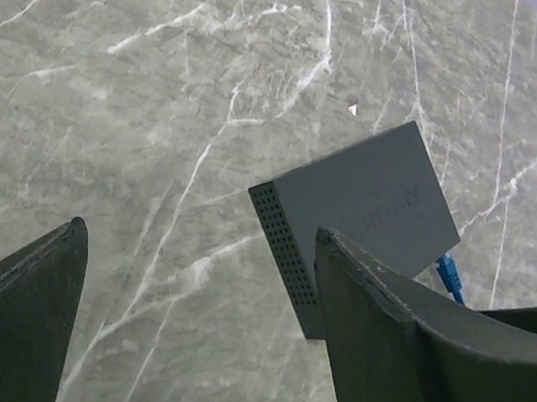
- The blue plug at (445,264) sits on which side of the fingers, left or right?
1: left
2: right
- 2
- How much approach distance remains between the fingertips and the blue plug at (445,264)?
1: 0.07 m
2: 0.12 m
- 2
